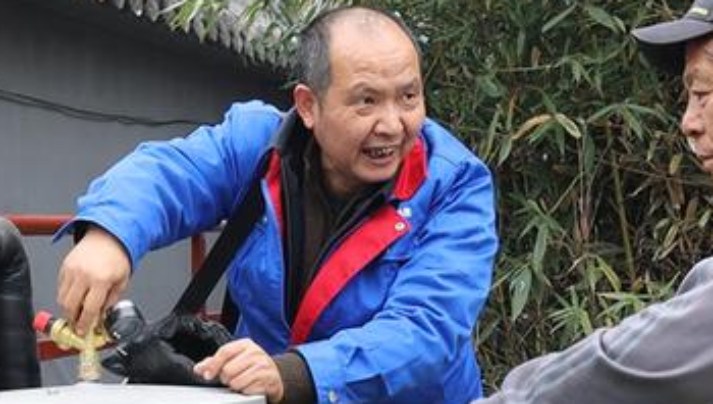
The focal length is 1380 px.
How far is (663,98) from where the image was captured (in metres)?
4.24

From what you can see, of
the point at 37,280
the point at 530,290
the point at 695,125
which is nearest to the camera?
the point at 695,125

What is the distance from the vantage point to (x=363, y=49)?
2.64 m

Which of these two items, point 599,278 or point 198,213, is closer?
point 198,213

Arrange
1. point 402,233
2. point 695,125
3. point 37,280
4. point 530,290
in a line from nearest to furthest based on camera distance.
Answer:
point 695,125 → point 402,233 → point 530,290 → point 37,280

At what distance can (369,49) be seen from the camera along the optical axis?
2.64 metres

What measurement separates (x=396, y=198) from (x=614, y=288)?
5.97 feet

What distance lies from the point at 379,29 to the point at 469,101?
6.31 feet

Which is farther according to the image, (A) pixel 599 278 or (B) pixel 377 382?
(A) pixel 599 278

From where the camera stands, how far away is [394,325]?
98.1 inches

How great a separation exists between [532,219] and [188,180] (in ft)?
6.18

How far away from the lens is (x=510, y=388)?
2.00 meters

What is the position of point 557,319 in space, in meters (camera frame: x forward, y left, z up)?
(4.35, -0.63, -0.37)

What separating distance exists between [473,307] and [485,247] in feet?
0.49

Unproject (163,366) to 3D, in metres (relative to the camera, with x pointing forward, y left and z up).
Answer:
(2.41, 0.33, -0.28)

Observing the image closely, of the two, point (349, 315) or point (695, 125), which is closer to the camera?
point (695, 125)

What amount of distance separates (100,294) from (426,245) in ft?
2.18

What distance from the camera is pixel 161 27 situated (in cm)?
643

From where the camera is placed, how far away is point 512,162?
4.57 meters

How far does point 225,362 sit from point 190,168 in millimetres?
554

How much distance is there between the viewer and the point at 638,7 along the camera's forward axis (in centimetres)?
423

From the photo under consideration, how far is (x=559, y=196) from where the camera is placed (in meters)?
4.51

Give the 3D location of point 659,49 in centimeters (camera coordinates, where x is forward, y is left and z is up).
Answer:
(226, -50, 25)
